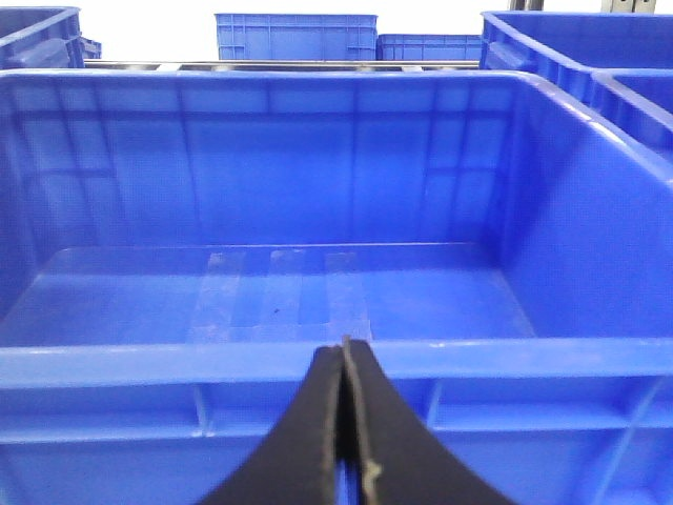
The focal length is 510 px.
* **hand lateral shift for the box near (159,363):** Left 0.052 meters.
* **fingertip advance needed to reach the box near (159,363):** 0.029 meters.
